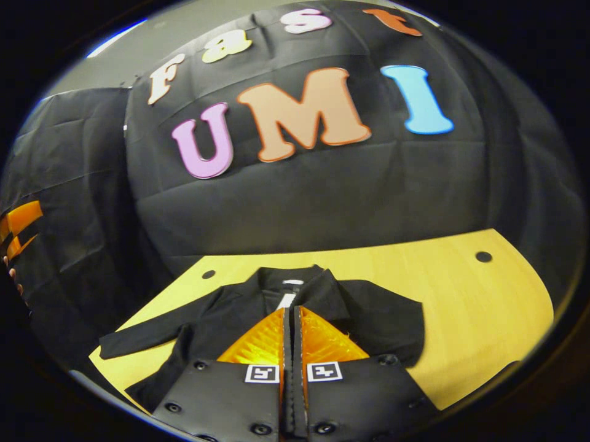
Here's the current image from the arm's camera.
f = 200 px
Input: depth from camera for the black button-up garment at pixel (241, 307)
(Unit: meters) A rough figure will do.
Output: 0.41 m.
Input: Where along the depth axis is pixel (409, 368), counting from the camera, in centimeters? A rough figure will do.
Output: 17 cm.
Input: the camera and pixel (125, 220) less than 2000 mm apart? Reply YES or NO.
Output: YES.
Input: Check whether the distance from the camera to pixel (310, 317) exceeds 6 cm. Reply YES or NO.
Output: YES.
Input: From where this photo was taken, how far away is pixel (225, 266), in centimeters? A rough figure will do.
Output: 66 cm.
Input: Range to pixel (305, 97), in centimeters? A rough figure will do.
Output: 51 cm.
